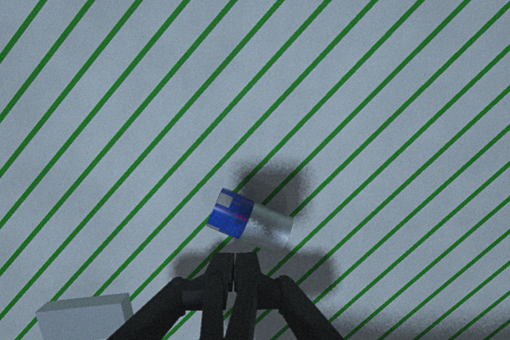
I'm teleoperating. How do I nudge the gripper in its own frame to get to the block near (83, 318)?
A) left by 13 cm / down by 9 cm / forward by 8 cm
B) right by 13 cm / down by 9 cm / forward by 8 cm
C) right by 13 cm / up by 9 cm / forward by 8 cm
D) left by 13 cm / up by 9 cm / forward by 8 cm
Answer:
A
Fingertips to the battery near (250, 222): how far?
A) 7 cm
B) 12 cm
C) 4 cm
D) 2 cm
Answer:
A
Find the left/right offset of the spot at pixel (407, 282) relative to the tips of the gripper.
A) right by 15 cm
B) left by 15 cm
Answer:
A
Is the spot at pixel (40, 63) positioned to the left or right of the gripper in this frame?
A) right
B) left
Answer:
B
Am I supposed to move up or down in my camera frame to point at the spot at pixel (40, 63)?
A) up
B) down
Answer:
A
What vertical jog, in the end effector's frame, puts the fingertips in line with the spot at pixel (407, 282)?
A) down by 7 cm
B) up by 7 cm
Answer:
A
